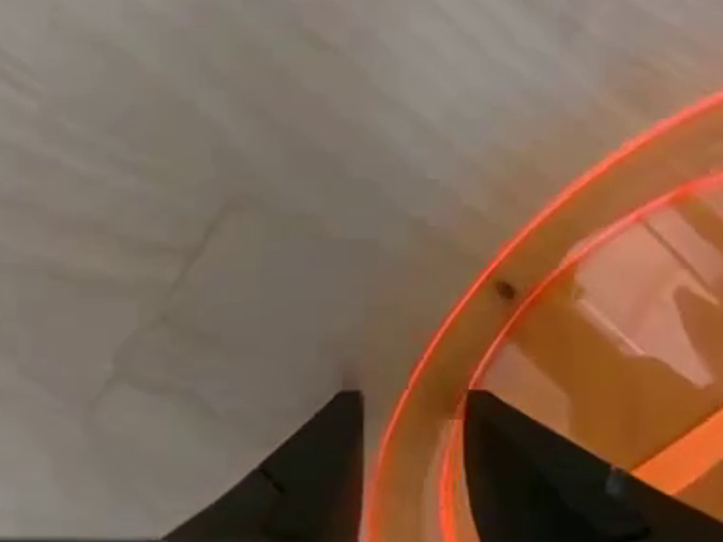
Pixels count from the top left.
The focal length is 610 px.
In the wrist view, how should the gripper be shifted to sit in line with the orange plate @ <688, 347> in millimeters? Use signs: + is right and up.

[+61, +3]

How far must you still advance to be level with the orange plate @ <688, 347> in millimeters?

22

